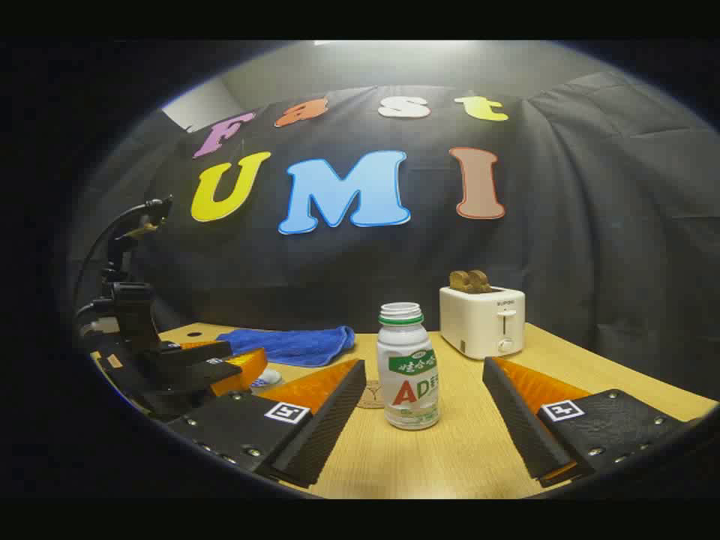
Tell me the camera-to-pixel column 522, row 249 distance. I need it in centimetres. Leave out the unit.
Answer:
52.6
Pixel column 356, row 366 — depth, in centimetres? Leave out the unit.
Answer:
13.2
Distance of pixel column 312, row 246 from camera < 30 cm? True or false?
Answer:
False.
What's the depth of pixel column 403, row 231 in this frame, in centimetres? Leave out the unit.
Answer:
58.1
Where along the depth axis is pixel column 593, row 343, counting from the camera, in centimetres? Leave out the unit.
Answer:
36.9
